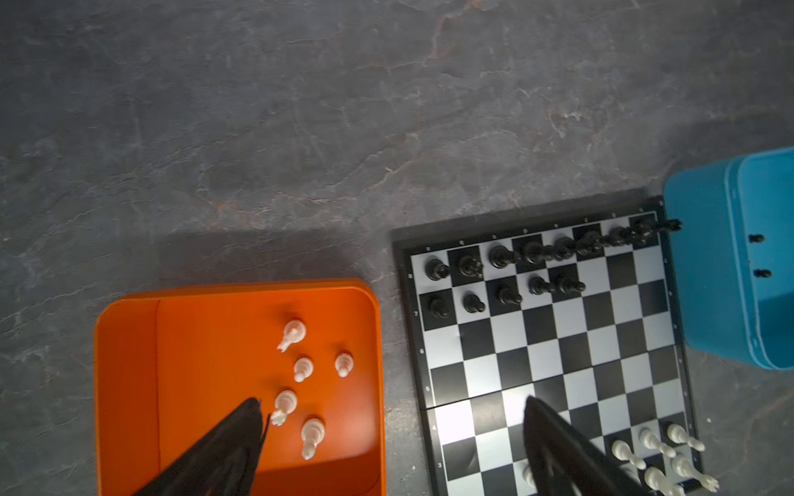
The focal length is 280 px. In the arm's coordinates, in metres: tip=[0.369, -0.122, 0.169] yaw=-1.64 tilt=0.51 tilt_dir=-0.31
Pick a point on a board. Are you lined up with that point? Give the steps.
Board: pixel (554, 356)
Going straight down, the gripper lands at: (368, 318)
Offset right in the picture ≈ 0.175 m
Offset up in the picture ≈ -0.037 m
Picture right, in the arm's axes = (cos(yaw), sin(yaw)) = (cos(-1.64), sin(-1.64)) = (-0.069, -0.998)
Picture up, in the arm's axes = (-sin(yaw), cos(yaw)) = (0.998, -0.069)
Move = offset right · picture right + offset up · picture up = 0.175 · (-0.069, -0.998) + (-0.037) · (0.998, -0.069) = (-0.049, -0.172) m
New position = tip + move = (0.369, -0.122) + (-0.049, -0.172) = (0.320, -0.294) m
Length of the move = √((-0.049)² + (-0.172)²) = 0.179 m
Lined up (within 0.02 m)? 0.179 ≥ 0.02, so no
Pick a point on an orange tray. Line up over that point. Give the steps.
Orange tray: pixel (128, 387)
Going straight down, the gripper lands at: (368, 318)
Offset right in the picture ≈ -0.173 m
Offset up in the picture ≈ -0.036 m
Picture right, in the arm's axes = (cos(yaw), sin(yaw)) = (cos(-1.64), sin(-1.64)) = (-0.069, -0.998)
Picture up, in the arm's axes = (-sin(yaw), cos(yaw)) = (0.998, -0.069)
Move = offset right · picture right + offset up · picture up = -0.173 · (-0.069, -0.998) + (-0.036) · (0.998, -0.069) = (-0.024, 0.175) m
New position = tip + move = (0.369, -0.122) + (-0.024, 0.175) = (0.345, 0.053) m
Length of the move = √((-0.024)² + 0.175²) = 0.177 m
Lined up already (within 0.02 m)? 0.177 ≥ 0.02, so no
